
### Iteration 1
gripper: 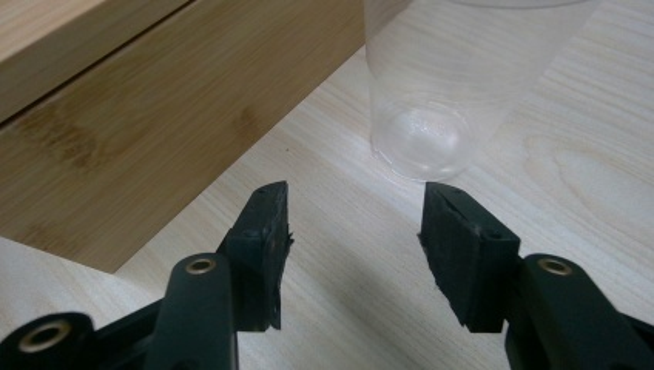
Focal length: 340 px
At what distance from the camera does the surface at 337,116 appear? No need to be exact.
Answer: Its depth is about 17 centimetres.
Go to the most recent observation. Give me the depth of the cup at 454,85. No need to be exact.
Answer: It's about 9 centimetres away.
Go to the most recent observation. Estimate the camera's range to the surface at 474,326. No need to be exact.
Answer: Estimated at 7 centimetres.

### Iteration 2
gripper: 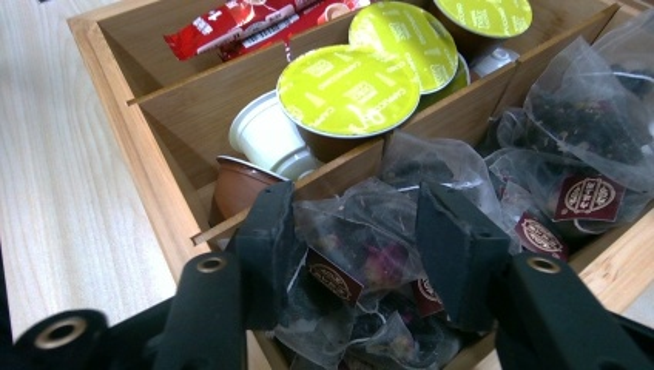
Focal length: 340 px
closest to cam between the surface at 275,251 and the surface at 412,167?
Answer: The nearer one is the surface at 275,251.
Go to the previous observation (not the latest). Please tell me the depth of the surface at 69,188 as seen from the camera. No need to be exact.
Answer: Maybe 10 centimetres.
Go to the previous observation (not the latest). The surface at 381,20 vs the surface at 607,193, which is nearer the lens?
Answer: I'd say the surface at 381,20.

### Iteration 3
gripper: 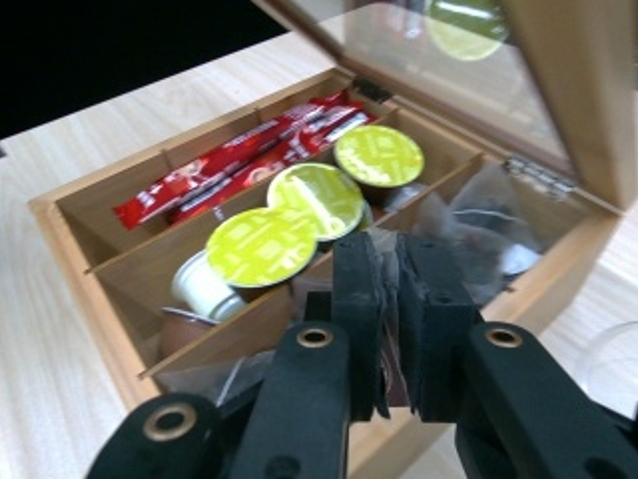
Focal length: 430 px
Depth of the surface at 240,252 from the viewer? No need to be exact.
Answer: Looks like 20 centimetres.

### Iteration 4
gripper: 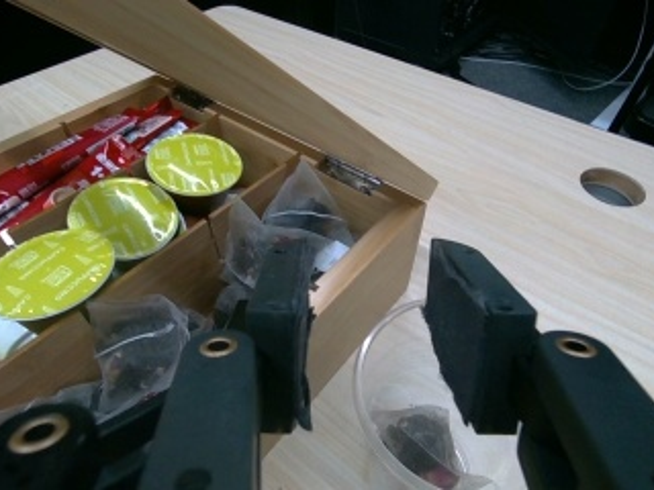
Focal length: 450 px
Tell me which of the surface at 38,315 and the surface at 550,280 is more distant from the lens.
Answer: The surface at 550,280 is the farther one.
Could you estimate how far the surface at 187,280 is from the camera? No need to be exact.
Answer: Roughly 23 centimetres from the viewpoint.
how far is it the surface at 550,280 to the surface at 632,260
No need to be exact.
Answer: About 7 centimetres.
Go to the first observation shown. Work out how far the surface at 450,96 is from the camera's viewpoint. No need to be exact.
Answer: 10 centimetres.
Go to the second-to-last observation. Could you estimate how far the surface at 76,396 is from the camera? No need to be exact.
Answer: Close to 25 centimetres.
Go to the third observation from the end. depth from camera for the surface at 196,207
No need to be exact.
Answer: About 13 centimetres.
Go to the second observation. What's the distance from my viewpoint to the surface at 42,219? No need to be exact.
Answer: Somewhere near 19 centimetres.
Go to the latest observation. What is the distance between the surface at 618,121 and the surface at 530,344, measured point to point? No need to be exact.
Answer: Around 111 centimetres, point to point.
